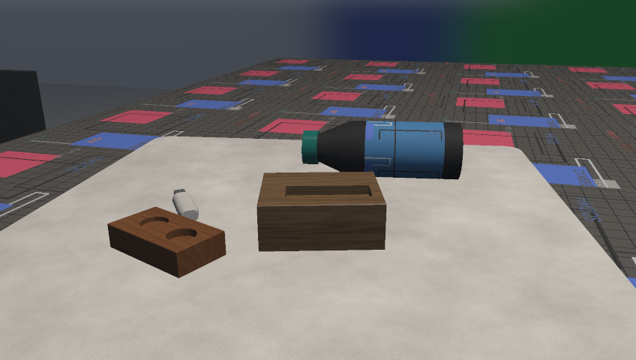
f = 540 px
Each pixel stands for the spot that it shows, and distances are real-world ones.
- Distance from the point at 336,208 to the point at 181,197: 13.2 cm
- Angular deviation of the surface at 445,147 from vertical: 23 deg
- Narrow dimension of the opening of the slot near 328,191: 2.1 cm
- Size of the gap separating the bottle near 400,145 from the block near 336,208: 6.0 cm
